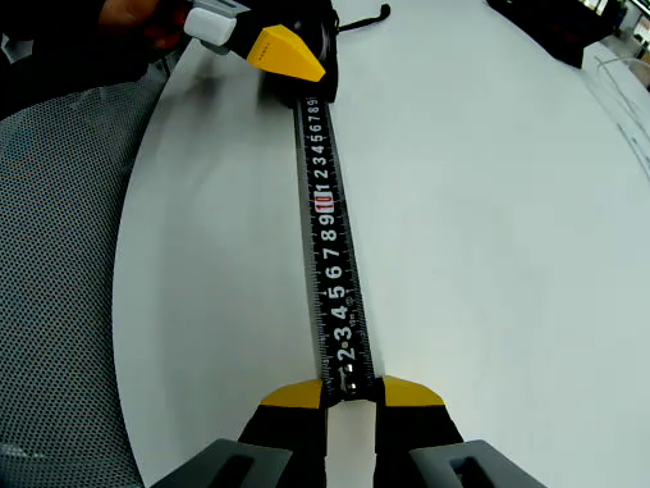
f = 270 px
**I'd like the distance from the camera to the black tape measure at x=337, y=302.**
~0.12 meters

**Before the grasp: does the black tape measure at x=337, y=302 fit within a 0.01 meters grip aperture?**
No

